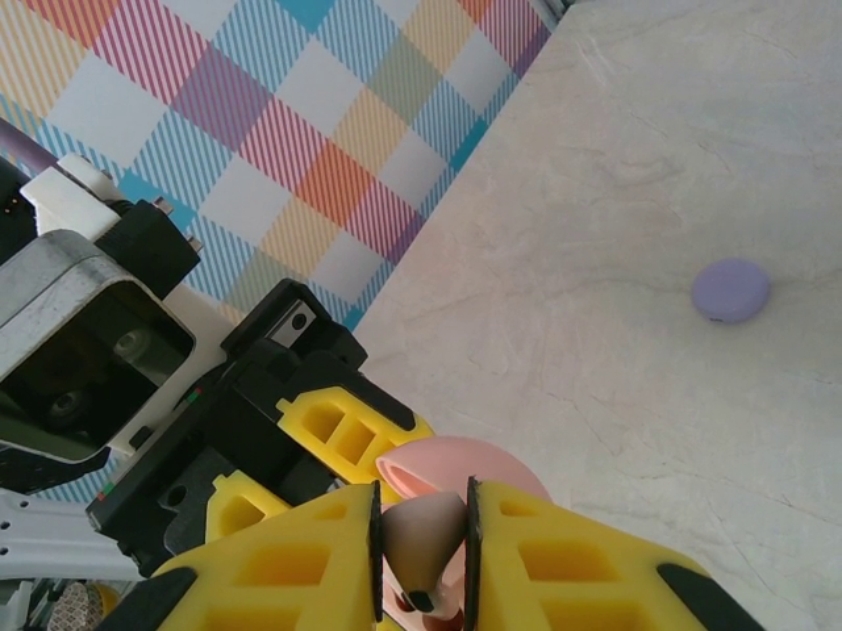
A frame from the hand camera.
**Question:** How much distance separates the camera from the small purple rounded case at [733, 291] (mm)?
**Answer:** ~366 mm

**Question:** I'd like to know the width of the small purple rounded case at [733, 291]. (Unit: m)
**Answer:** ~0.049 m

